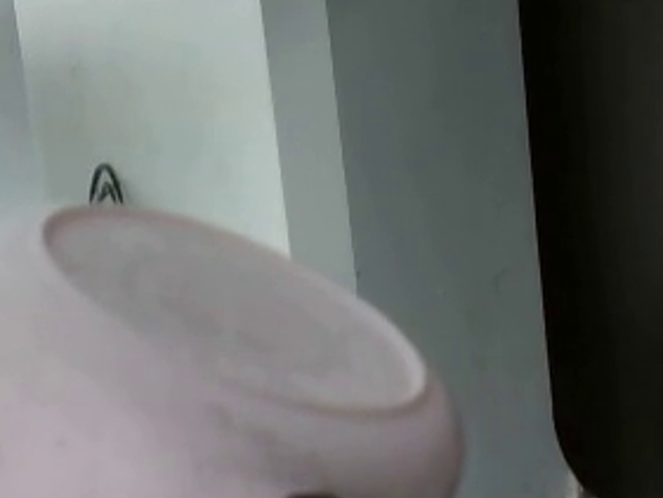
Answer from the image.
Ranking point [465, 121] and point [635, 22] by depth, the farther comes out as point [465, 121].
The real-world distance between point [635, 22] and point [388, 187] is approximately 1.0 meters.
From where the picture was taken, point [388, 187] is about 1.5 meters away.
